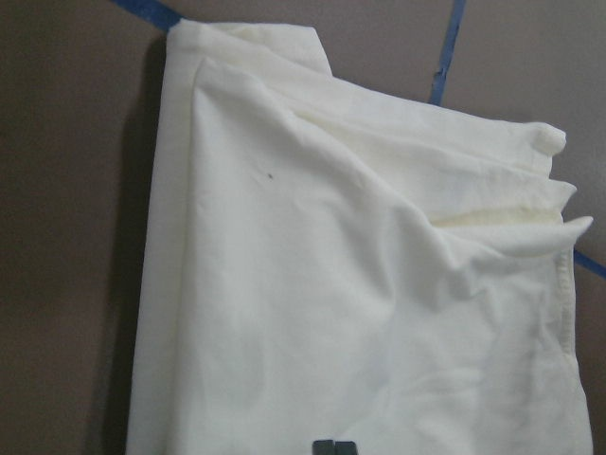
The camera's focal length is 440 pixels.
If I'm looking through this camera, how far away is the spot at pixel (167, 27)?
18.1 cm.
quick q: the spot at pixel (423, 229) under 44 cm from the cam? Yes or no?
Yes.
What's the range from the camera to the spot at pixel (550, 92)?
31.9 cm.
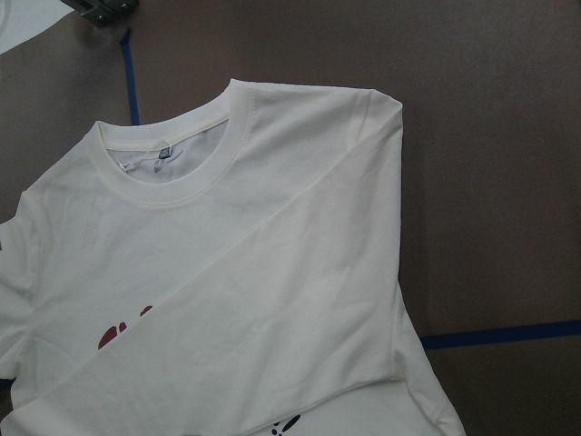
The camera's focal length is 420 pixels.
If I'm looking through this camera, how far away is the spot at pixel (467, 388)?
30.3 cm.
quick q: the spot at pixel (295, 104) under 80 cm from the cam? Yes or no?
Yes.
What's the range from the camera to the spot at pixel (463, 48)?
32.0 cm.
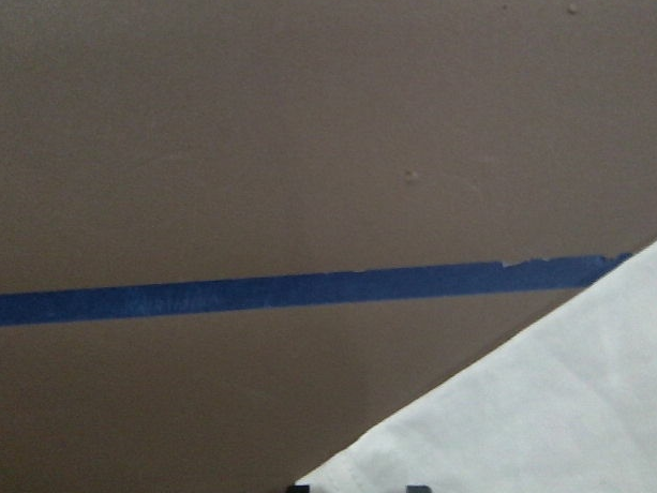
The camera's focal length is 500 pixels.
If I'm looking through this camera, how far away is the spot at pixel (439, 196)?
15.3 cm.
quick q: the spot at pixel (558, 385) under 7 cm from the cam? Yes or no?
No.
What's the range from the camera to the spot at pixel (38, 150)?
14.9 cm.
